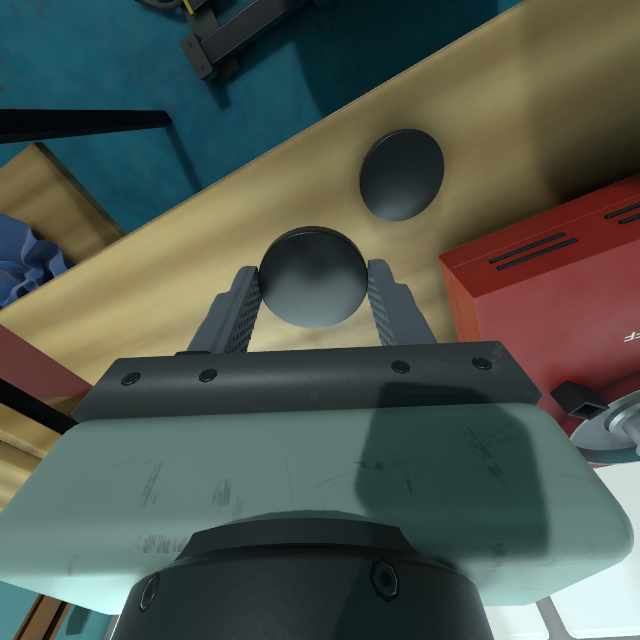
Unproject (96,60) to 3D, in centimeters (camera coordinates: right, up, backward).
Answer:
(-53.9, 62.6, -66.8)

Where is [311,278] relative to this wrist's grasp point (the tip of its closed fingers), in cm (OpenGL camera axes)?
(-0.1, -0.2, 1.1)

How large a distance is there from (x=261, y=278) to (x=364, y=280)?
57 mm

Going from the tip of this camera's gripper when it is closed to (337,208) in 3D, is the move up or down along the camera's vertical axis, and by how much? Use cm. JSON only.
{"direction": "up", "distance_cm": 5.1}

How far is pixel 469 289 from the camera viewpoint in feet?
0.52

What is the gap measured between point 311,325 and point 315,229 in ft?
0.19

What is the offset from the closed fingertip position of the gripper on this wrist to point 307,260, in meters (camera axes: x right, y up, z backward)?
(-0.003, 0.006, 0.018)

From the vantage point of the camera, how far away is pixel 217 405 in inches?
2.57

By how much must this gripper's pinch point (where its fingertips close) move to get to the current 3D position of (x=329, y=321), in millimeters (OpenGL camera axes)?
(10, -26, -8)

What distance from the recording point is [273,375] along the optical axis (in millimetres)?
72

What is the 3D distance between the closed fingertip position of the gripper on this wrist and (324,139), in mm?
83

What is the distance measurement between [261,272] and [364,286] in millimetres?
57

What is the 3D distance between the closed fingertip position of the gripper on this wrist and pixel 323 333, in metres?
0.10

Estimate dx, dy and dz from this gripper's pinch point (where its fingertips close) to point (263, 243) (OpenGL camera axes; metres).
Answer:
(-0.038, 0.031, -0.041)

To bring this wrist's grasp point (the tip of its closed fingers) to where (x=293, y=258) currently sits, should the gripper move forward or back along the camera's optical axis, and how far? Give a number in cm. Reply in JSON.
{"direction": "back", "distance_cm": 1.8}

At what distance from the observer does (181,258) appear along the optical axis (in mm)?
210

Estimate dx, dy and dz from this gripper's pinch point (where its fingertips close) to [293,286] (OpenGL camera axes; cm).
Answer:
(-1.1, -0.6, 0.8)

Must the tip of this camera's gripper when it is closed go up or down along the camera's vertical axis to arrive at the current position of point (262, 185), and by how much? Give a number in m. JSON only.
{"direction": "up", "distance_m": 0.063}

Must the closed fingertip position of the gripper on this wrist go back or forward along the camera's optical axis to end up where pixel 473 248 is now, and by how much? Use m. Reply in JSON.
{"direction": "forward", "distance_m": 0.022}

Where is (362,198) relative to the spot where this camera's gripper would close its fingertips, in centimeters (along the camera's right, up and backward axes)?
(3.0, 5.1, -1.1)
